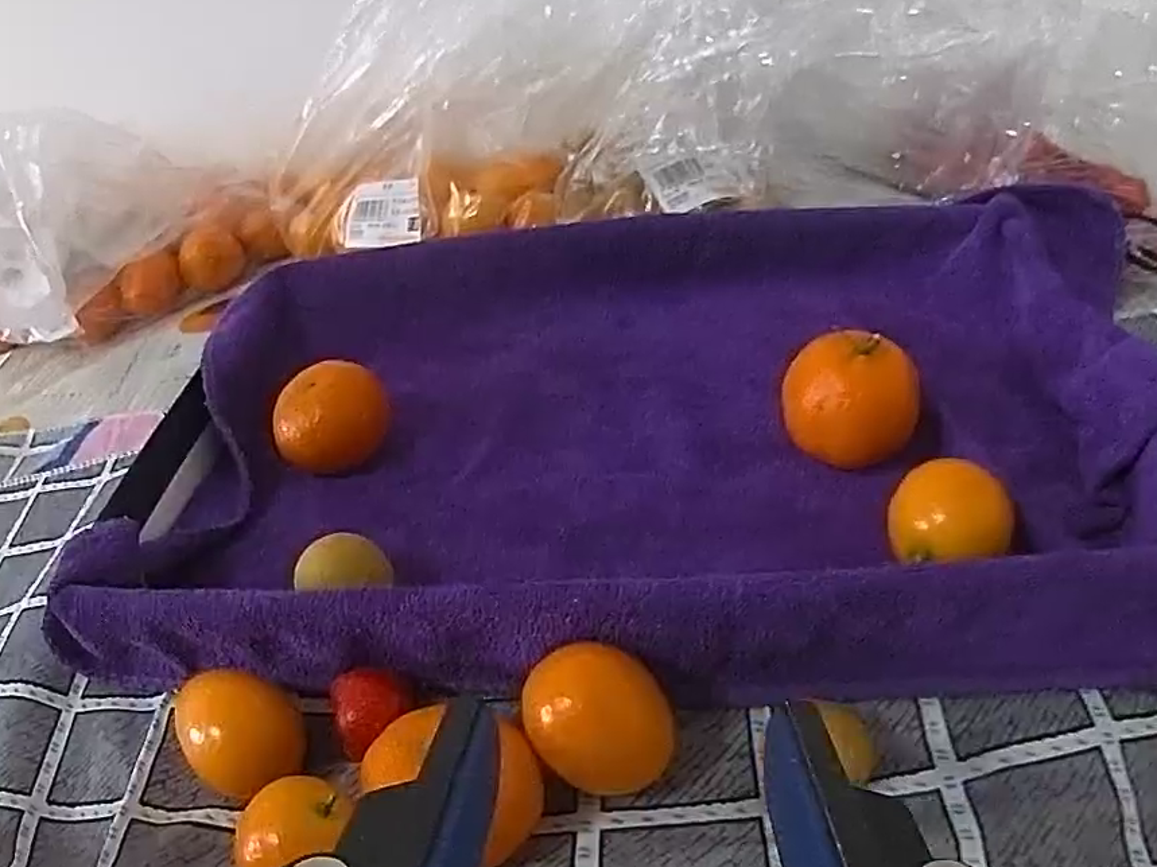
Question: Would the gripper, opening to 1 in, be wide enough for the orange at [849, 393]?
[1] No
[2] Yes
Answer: 1

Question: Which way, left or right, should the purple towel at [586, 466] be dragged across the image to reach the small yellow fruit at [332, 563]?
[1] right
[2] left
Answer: 2

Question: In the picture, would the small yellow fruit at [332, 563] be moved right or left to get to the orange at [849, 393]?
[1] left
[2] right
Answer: 2

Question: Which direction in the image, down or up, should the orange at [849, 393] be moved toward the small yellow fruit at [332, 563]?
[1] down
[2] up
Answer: 1

